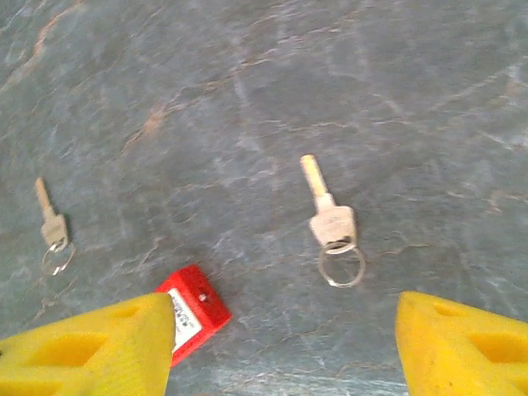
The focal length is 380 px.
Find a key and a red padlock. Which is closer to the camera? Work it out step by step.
Key: pixel (53, 229), depth ≈ 25.5 cm
Red padlock: pixel (201, 314), depth ≈ 19.9 cm
Comparison: 19.9 < 25.5
Closer to the camera: red padlock
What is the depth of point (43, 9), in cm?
26.3
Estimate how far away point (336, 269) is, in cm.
19.6
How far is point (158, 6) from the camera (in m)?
0.232
